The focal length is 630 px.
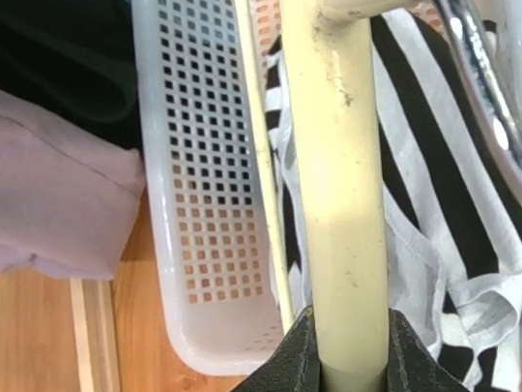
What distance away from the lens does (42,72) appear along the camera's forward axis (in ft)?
1.214

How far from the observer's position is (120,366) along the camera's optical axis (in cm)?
59.5

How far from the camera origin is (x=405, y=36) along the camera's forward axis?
43.0 cm

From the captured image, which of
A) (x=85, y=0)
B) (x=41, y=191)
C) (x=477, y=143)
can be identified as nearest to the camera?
(x=477, y=143)

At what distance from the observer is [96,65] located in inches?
14.71

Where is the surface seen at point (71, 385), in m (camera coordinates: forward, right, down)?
(0.620, -0.179, 0.182)

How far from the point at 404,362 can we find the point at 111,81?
1.017 feet

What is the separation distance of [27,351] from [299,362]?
604mm

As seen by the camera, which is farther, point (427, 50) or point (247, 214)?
point (247, 214)

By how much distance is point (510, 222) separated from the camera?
0.324 meters

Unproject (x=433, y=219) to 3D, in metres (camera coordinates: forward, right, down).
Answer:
(0.364, 0.103, 0.014)

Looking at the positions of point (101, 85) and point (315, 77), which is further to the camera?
point (101, 85)

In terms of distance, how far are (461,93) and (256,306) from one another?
0.757 ft

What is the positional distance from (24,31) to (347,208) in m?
0.308

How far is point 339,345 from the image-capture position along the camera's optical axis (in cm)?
10.1

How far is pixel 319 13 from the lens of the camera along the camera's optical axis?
80 mm

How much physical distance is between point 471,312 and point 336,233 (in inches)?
10.02

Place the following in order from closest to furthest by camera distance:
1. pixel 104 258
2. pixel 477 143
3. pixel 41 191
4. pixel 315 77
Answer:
pixel 315 77 → pixel 477 143 → pixel 41 191 → pixel 104 258

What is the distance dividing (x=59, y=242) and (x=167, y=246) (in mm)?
69

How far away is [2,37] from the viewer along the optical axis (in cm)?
35.5

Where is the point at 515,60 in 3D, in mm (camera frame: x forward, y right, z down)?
(355, 148, -80)

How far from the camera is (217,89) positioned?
20.43 inches

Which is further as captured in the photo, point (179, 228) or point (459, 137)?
point (179, 228)
